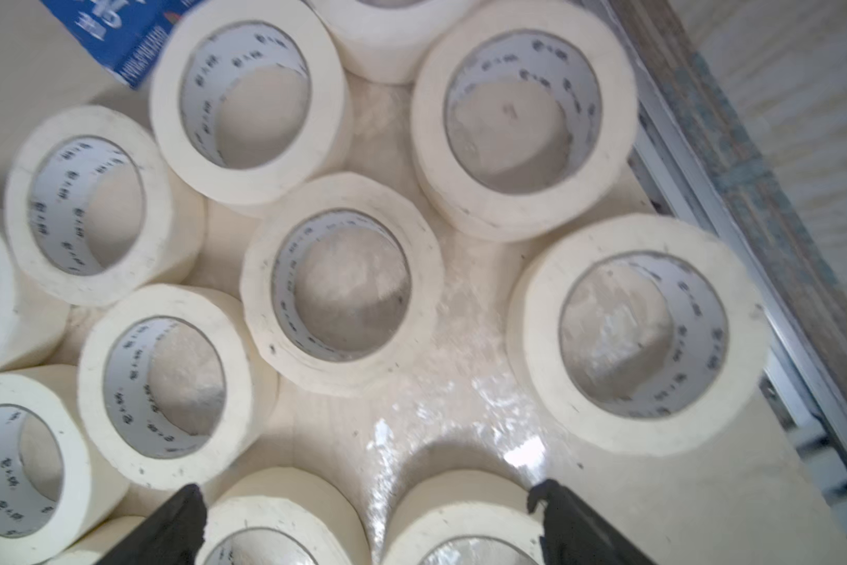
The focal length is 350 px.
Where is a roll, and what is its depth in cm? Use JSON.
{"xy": [90, 141], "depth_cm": 22.0}
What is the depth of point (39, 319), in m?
0.23
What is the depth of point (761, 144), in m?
0.21
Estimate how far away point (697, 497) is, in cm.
21.0
